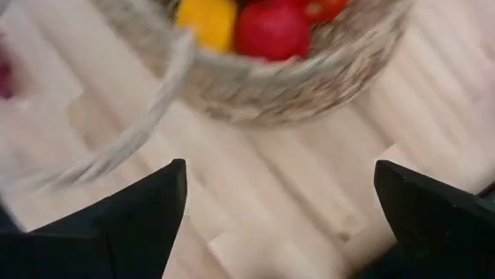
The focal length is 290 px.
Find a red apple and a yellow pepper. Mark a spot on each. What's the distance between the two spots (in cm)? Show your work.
Red apple: at (273, 34), depth ~ 27.7 cm
Yellow pepper: at (206, 14), depth ~ 29.1 cm
Gap in the image plane ~ 7.2 cm
Depth gap = 29.1 - 27.7 = 1.4 cm
Total distance = sqrt(gap in the image plane**2 + depth gap**2) = sqrt(7.2**2 + 1.4**2) = 7.3 cm
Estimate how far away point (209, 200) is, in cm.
38.1
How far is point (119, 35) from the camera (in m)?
0.390
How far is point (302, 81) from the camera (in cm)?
18.9
